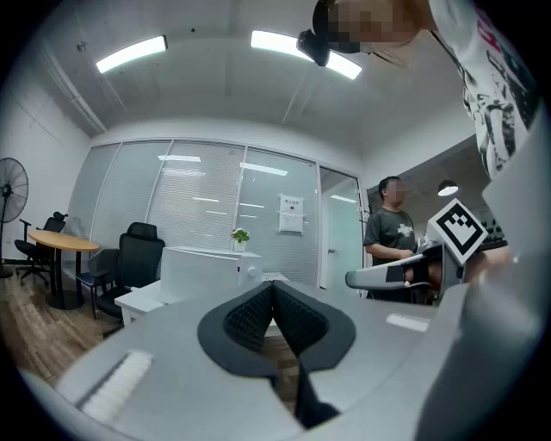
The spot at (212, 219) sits 4.6ft from the camera.
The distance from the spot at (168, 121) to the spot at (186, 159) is 3.1ft.
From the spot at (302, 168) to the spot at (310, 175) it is 0.5ft.
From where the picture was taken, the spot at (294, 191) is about 5.7ft away.
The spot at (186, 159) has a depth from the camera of 4.7ft.
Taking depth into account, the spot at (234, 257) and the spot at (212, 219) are 3.2ft apart.
